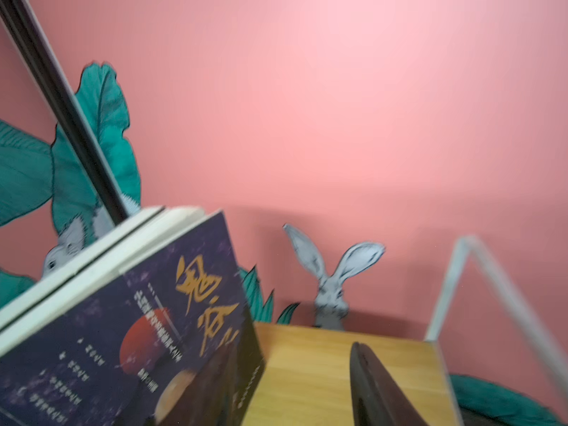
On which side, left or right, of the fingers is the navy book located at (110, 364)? left
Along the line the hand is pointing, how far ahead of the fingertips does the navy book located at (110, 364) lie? 2.7 centimetres
